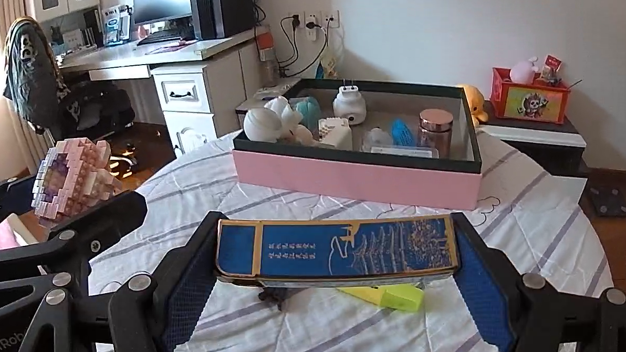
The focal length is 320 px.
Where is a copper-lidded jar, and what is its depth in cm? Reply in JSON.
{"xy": [434, 122], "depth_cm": 39.7}
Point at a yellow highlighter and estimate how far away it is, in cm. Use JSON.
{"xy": [405, 297], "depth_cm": 22.1}
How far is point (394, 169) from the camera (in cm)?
32.9
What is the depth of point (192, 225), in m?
0.319
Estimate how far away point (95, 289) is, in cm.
22.5
